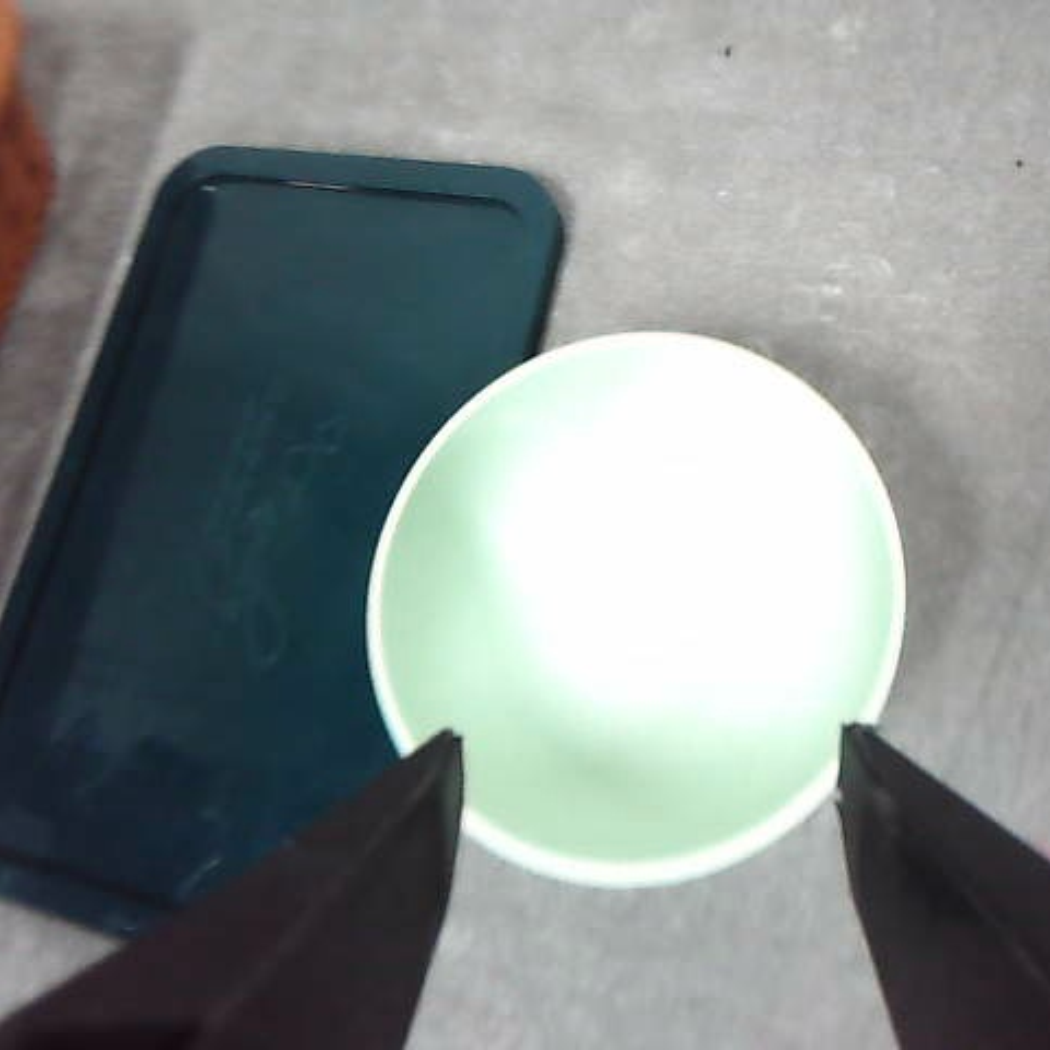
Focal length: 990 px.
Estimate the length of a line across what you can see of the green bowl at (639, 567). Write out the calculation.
Physical size: about 13.9 cm
Edge pixels: (635, 333), (635, 884)
Size in the image = 884 - 333 = 551 px
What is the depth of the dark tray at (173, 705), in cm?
32.5
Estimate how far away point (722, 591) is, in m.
0.30
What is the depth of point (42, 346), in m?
0.37
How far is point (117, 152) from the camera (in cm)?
39.2
